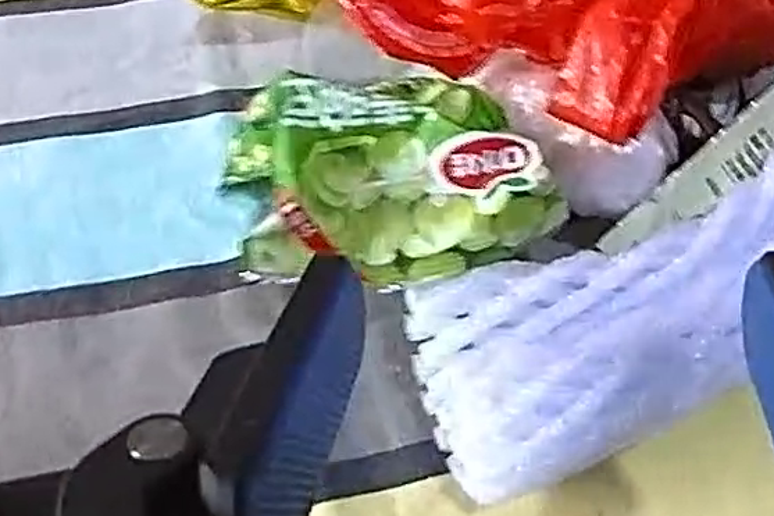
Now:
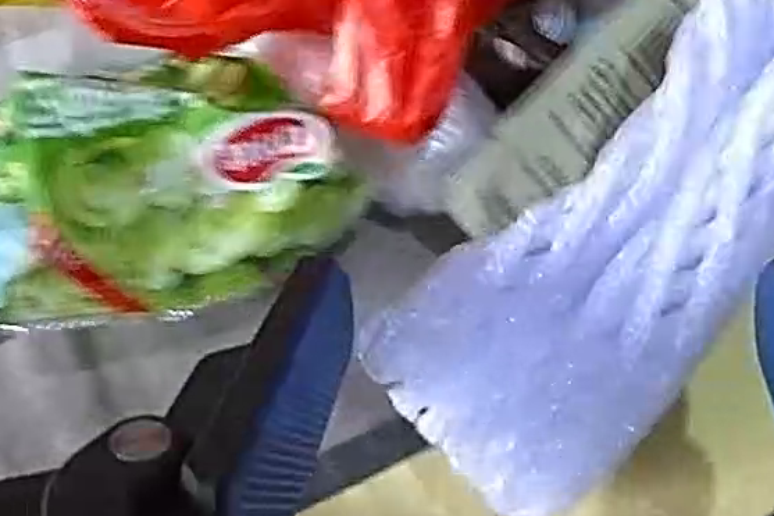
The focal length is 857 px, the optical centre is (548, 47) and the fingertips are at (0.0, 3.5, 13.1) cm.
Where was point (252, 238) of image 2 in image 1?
[464, 234]
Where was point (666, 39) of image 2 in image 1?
out of view
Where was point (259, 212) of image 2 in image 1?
[472, 213]
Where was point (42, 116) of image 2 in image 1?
[298, 108]
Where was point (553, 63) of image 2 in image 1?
[717, 136]
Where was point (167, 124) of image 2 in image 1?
[405, 130]
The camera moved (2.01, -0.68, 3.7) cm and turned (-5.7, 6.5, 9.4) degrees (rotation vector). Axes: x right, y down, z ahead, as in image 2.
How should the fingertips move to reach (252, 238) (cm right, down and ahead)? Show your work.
In image 1: (464, 234)
Lens distortion: too large to triangulate
Depth ≈ 12.6 cm
Right of the camera ≈ -4.6 cm
Down from the camera ≈ 3.0 cm
Offset = (right, down, depth) - fingertips = (-4.6, 3.0, 12.6) - (0.0, 3.5, 13.1) = (-4.6, -0.5, -0.5) cm
Between the fingers? maybe
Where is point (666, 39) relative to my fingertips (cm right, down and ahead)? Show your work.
In image 1: out of view, so can't triangulate
Depth ≈ 18.5 cm
Right of the camera = (x - centre x) * depth / focal length = (666 - 548) * 18.5 / 857 = 2.5 cm
Down from the camera = (y - centre y) * depth / focal length = (39 - 47) * 18.5 / 857 = -0.2 cm
Offset = (right, down, depth) - fingertips = (2.5, -0.2, 18.5) - (0.0, 3.5, 13.1) = (2.5, -3.7, 5.4) cm
Between the fingers? no
